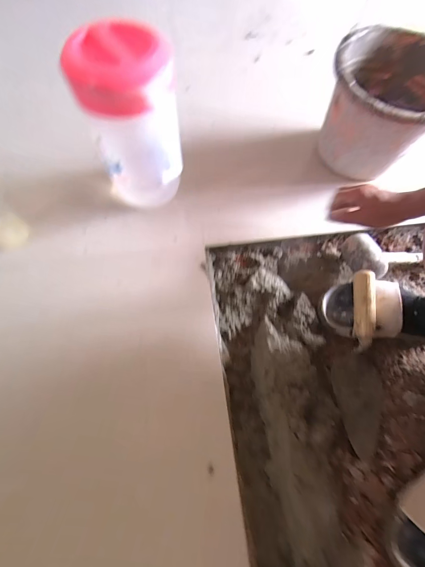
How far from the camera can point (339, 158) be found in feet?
1.944

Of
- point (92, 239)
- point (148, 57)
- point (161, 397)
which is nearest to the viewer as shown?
point (148, 57)

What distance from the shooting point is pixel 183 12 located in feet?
3.396

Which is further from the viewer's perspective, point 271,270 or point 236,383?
point 271,270

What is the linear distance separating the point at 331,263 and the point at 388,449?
34.6 centimetres

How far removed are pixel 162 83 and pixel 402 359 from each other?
23.76 inches

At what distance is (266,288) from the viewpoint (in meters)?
0.514

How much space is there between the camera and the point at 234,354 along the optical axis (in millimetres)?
492

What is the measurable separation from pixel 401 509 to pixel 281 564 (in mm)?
196

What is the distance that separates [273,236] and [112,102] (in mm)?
361

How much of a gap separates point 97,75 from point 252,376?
1.653 feet

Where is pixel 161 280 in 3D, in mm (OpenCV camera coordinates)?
(-98, -6, 523)

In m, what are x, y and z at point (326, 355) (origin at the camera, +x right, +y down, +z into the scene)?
(0.211, 0.133, 0.498)

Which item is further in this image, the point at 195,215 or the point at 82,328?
the point at 195,215

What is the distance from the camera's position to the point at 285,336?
18.72 inches

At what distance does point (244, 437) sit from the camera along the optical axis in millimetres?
441

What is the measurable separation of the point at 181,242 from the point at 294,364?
1.036 ft

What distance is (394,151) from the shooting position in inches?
20.01

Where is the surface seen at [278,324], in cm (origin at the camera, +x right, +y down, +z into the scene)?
(12.2, 7.6, 49.9)

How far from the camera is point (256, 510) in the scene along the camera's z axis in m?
0.388

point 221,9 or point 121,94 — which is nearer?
point 121,94

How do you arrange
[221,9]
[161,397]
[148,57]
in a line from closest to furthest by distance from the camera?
[148,57] → [161,397] → [221,9]

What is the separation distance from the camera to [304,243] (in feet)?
1.920
